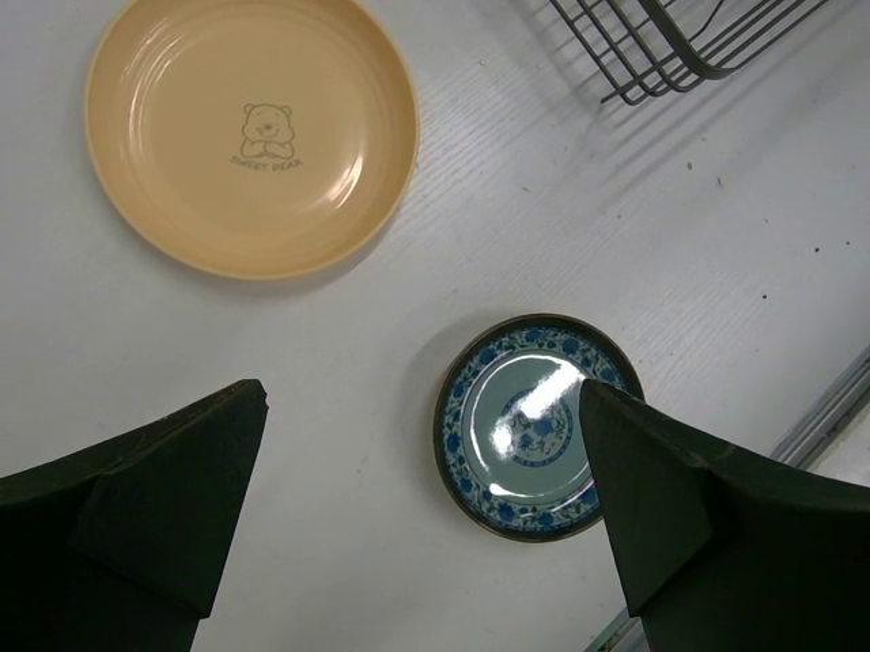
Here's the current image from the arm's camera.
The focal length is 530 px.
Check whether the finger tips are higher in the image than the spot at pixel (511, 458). yes
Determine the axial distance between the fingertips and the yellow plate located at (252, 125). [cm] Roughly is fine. about 24 cm
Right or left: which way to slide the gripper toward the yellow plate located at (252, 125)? left
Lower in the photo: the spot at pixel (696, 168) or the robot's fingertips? the robot's fingertips
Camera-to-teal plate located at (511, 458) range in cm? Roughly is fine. about 36 cm
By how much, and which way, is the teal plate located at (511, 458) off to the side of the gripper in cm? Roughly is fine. 6 cm to the right
